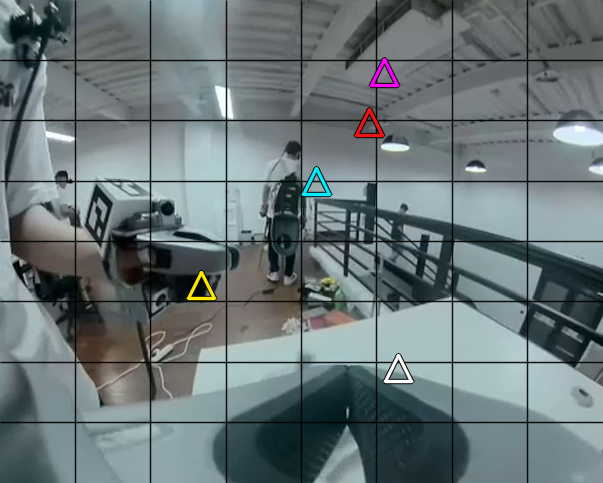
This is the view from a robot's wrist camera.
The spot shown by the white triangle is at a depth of 36cm.
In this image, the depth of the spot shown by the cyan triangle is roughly 481cm.
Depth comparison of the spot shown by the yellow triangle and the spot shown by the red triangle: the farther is the spot shown by the red triangle.
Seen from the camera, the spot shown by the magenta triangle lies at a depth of 215cm.
